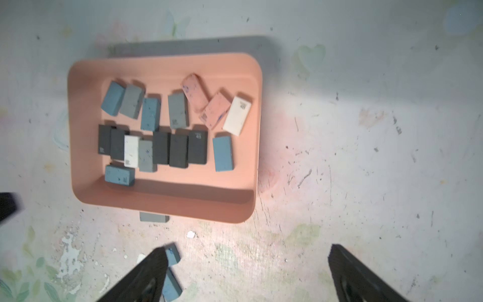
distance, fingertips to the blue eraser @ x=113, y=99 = 29.1 cm
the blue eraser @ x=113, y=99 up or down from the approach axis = up
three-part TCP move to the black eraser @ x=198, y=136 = left: 6.4 cm, up: 0.3 cm, forward: 16.1 cm
